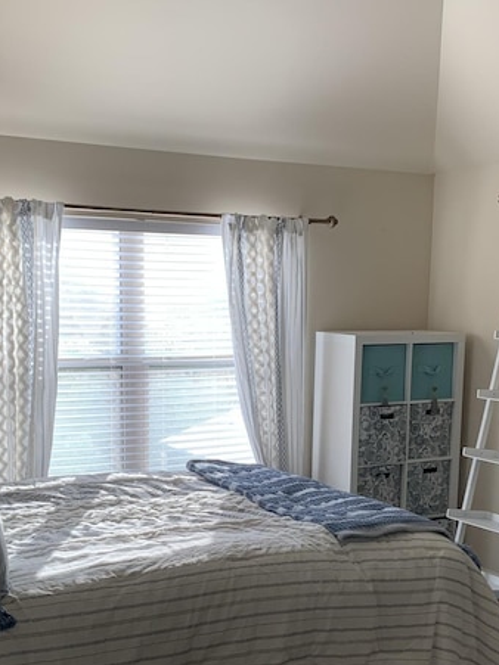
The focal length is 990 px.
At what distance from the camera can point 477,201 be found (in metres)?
5.35

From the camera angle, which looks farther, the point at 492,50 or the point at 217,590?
the point at 492,50

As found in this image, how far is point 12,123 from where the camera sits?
444cm

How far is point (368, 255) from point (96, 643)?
11.4 feet

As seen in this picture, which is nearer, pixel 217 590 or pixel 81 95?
pixel 217 590

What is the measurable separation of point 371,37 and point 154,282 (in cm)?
153

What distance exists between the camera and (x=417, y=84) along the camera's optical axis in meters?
5.00

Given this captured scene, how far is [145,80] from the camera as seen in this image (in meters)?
4.46

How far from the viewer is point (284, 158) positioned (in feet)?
17.1

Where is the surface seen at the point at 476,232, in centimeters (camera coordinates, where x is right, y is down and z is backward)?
(121, -53, -536)

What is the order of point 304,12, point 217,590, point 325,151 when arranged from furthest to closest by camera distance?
point 325,151 → point 304,12 → point 217,590

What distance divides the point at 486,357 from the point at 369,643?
281 centimetres

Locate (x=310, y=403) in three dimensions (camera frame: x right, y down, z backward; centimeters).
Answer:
(33, 38, -531)

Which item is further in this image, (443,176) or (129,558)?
(443,176)

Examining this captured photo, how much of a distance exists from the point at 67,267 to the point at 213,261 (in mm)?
779

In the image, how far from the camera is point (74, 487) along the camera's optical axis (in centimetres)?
359

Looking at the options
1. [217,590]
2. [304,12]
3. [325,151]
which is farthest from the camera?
[325,151]

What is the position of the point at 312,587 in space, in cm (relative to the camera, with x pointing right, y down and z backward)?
(17, 71, -269)

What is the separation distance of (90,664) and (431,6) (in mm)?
3386

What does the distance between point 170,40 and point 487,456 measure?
94.7 inches

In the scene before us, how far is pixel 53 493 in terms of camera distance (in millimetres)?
3512

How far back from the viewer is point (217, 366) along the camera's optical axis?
5120mm

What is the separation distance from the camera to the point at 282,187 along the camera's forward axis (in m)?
5.23
